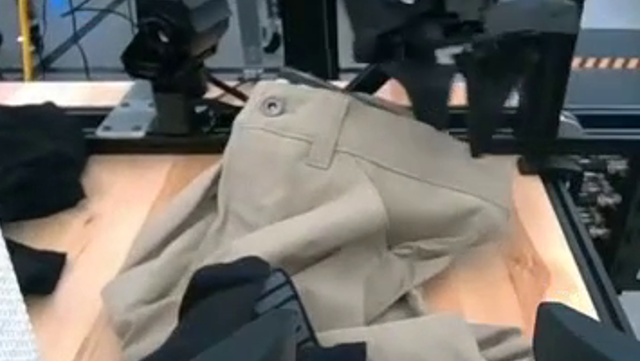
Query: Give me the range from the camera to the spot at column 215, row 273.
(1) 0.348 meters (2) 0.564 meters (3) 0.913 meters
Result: 1
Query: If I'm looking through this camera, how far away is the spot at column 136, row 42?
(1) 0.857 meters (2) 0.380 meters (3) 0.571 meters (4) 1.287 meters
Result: 3
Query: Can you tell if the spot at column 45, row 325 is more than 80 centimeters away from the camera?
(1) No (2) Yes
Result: 1
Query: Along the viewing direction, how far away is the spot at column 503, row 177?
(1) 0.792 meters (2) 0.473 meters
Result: 2
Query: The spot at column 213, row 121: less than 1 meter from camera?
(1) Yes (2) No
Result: 1
